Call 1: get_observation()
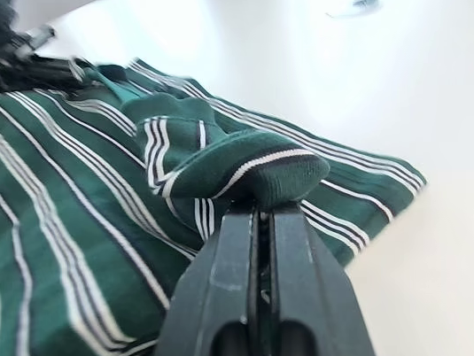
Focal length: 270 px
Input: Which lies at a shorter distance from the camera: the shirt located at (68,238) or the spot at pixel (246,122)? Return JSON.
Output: {"result": "shirt located at (68,238)"}
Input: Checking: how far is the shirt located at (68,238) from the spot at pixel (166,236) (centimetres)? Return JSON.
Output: {"result_cm": 3.9}
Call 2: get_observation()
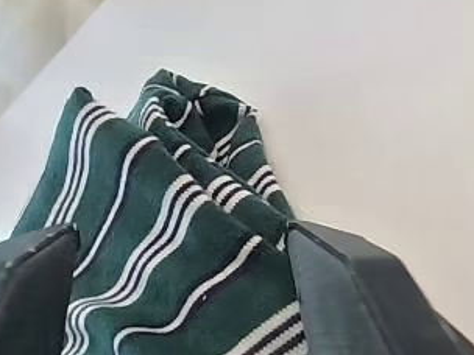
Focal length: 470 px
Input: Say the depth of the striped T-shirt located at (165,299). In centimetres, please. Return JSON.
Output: {"result_cm": 12.8}
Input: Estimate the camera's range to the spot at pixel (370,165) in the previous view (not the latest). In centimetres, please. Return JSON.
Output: {"result_cm": 12.1}
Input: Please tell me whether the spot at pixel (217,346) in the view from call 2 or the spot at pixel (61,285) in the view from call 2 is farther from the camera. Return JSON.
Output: {"result": "spot at pixel (217,346) in the view from call 2"}
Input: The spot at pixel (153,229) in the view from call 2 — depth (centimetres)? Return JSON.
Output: {"result_cm": 14.4}
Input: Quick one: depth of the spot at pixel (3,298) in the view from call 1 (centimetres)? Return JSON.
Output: {"result_cm": 10.1}
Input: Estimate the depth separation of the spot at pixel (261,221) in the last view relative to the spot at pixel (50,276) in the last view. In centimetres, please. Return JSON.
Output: {"result_cm": 5.3}
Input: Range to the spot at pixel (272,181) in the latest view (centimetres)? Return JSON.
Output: {"result_cm": 15.7}
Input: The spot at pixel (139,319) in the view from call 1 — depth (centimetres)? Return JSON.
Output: {"result_cm": 8.3}
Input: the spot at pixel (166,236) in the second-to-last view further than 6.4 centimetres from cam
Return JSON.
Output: {"result": true}
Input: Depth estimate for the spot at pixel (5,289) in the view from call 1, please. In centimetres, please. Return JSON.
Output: {"result_cm": 10.3}
